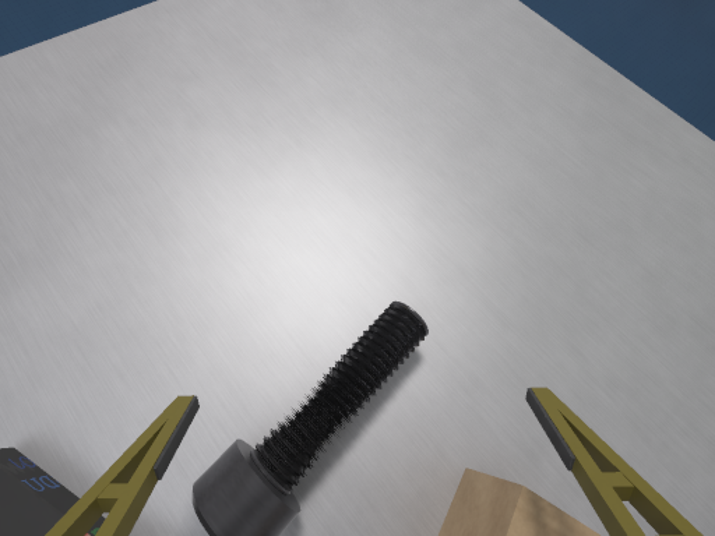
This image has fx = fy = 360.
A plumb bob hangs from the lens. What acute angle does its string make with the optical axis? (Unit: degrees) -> 24°
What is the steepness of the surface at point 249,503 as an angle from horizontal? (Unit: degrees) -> 6°
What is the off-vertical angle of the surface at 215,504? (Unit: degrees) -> 70°
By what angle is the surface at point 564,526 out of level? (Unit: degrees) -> 0°
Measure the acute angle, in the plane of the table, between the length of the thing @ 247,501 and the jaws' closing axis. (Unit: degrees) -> 46°
